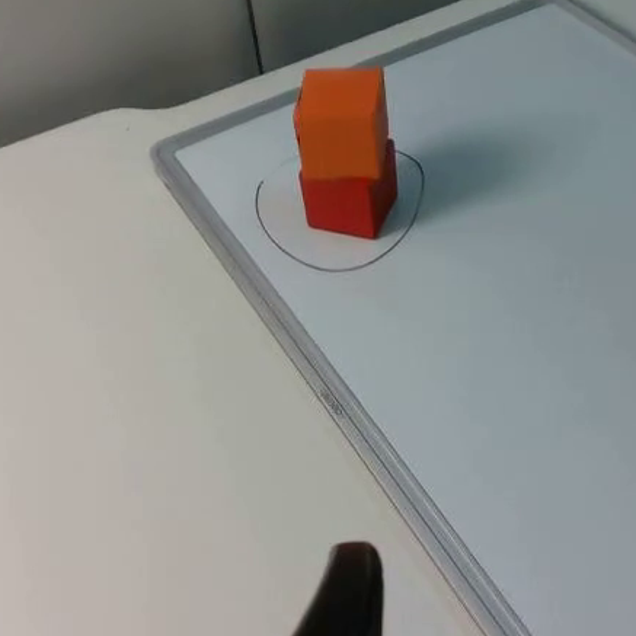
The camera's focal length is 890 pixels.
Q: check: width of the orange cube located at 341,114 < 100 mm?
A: yep
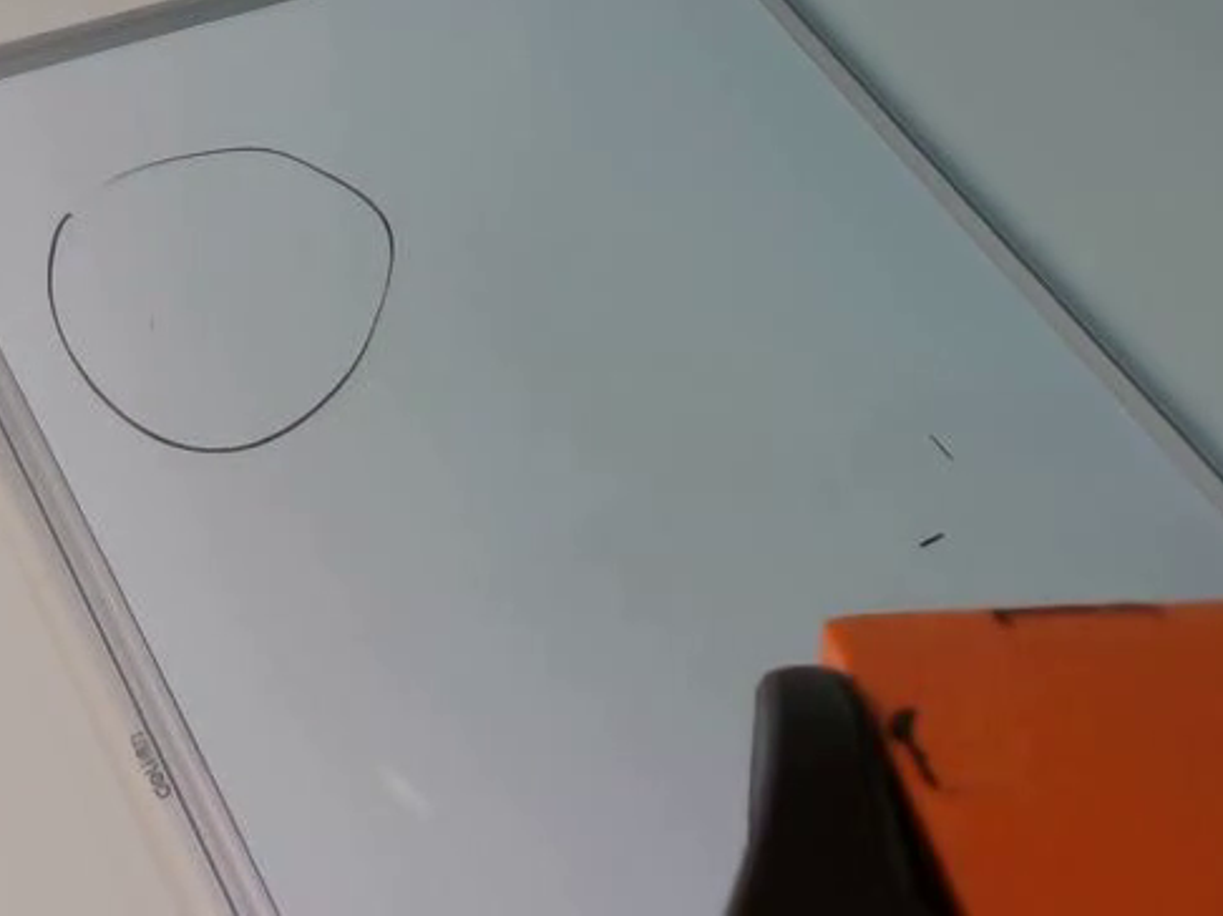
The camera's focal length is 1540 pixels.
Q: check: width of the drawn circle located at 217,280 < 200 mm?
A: yep
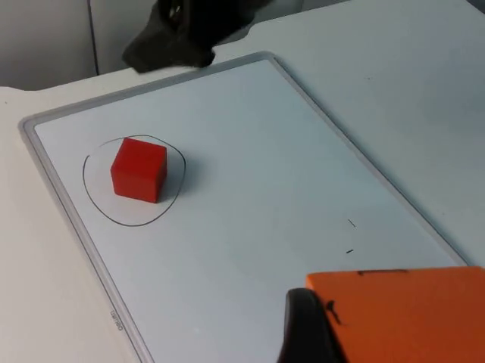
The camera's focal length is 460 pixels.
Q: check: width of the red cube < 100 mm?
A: yep
